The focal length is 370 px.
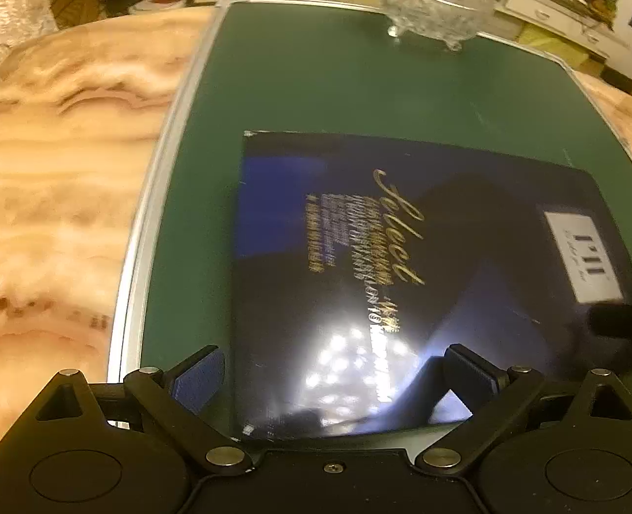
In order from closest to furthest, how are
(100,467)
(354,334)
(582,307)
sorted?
1. (100,467)
2. (354,334)
3. (582,307)

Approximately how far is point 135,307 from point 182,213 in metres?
0.07

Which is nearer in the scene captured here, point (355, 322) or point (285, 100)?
point (355, 322)

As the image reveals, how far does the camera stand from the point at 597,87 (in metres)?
0.49

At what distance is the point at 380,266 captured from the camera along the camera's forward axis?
0.516ft

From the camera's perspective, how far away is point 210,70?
0.31m

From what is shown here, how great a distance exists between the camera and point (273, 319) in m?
0.14

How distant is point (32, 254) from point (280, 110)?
227 millimetres

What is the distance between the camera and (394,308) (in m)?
0.15

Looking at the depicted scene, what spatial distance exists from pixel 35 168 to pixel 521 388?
36.4cm

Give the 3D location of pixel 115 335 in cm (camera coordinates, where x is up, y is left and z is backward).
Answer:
(-4.3, 11.3, -18.0)

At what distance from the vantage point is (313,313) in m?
0.14

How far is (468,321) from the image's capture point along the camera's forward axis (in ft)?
0.49

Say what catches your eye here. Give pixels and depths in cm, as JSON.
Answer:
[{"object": "marble-patterned table", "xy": [30, 190], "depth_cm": 23.7}, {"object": "green mat", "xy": [324, 92], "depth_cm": 30.7}, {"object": "flat dark blue box", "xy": [422, 264], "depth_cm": 16.0}]

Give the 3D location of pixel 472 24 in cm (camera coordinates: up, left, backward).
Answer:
(27.4, -18.0, -34.0)

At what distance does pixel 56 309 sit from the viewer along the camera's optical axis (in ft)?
0.64

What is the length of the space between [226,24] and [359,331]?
15.58 inches

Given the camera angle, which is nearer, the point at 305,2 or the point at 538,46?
the point at 305,2
